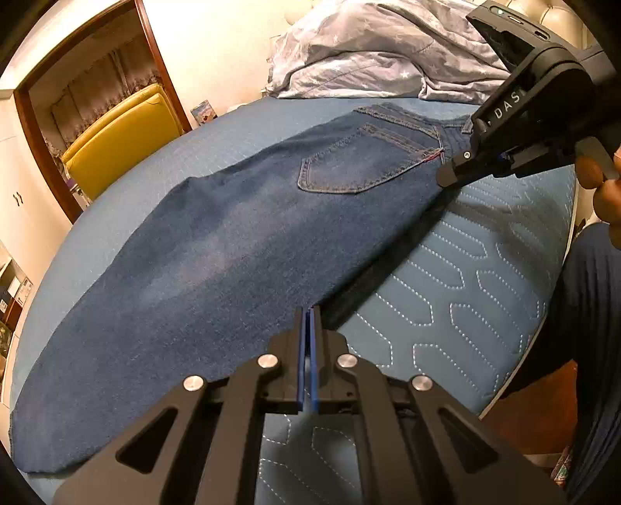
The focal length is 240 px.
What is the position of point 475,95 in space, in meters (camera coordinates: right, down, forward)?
(0.433, -0.406, 0.393)

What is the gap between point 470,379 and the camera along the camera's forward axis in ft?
0.329

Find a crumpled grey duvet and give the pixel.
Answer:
(380,51)

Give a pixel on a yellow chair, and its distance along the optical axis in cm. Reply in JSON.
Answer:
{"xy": [120, 136], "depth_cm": 105.6}

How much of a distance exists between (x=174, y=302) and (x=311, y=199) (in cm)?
16.5

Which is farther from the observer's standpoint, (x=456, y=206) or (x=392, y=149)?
(x=392, y=149)

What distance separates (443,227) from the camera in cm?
18.5

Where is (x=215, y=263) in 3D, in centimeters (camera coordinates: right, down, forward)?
(-8.6, 0.9, 21.2)

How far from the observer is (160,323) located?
7.14 inches

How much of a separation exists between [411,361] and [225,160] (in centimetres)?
52.4

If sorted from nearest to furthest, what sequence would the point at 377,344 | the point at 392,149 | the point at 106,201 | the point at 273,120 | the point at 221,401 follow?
the point at 221,401 < the point at 377,344 < the point at 392,149 < the point at 273,120 < the point at 106,201

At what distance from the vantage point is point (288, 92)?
0.929m

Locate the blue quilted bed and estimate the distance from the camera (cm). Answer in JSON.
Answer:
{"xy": [466, 295], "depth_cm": 13.9}

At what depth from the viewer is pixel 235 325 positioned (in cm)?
16.3

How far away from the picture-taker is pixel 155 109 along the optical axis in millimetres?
1118

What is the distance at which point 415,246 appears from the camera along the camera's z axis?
0.591ft

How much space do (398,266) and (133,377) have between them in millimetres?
245

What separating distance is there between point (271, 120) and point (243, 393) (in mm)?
774

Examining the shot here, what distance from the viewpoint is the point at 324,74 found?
0.665 meters

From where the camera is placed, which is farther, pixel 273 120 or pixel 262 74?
pixel 262 74
